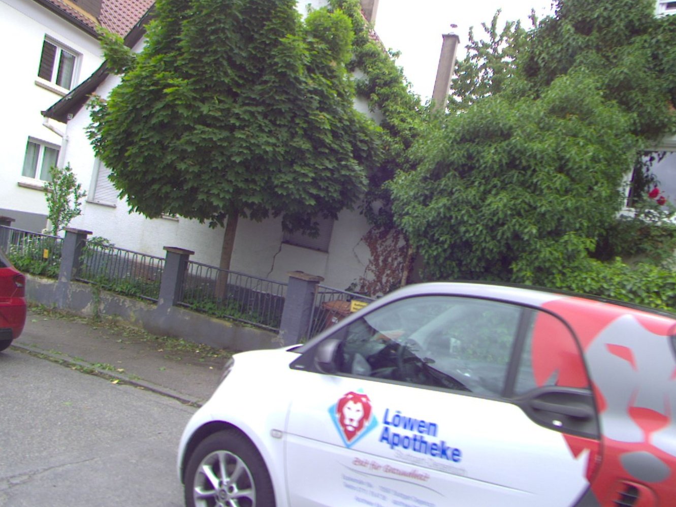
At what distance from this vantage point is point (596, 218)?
16.4ft

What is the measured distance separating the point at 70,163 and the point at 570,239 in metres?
10.5

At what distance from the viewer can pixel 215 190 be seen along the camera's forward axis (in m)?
6.51

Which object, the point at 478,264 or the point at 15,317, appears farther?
the point at 15,317

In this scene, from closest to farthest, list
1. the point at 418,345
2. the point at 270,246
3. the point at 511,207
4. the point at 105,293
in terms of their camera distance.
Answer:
1. the point at 418,345
2. the point at 511,207
3. the point at 105,293
4. the point at 270,246

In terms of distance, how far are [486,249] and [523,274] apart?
0.44 meters

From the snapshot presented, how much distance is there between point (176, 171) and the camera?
6.91 metres

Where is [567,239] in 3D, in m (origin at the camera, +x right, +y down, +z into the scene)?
(2.30, -0.13, 4.94)

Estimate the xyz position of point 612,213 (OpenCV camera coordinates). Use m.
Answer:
(2.85, -0.40, 5.11)

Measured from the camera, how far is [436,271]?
5.66 m

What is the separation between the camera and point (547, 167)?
4925 mm

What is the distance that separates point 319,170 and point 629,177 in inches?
149

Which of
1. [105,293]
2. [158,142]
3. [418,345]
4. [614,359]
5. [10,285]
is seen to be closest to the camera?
[614,359]

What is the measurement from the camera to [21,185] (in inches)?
586

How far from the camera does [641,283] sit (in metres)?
4.58

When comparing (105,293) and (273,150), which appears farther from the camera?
(105,293)

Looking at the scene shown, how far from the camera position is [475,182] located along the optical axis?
5383mm

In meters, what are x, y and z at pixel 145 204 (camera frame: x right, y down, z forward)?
(-2.77, -0.67, 7.38)

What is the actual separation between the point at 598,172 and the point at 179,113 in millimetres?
4811

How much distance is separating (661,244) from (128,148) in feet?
22.6

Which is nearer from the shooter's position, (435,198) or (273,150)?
(435,198)

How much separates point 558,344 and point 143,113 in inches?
238

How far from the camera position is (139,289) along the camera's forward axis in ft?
28.2
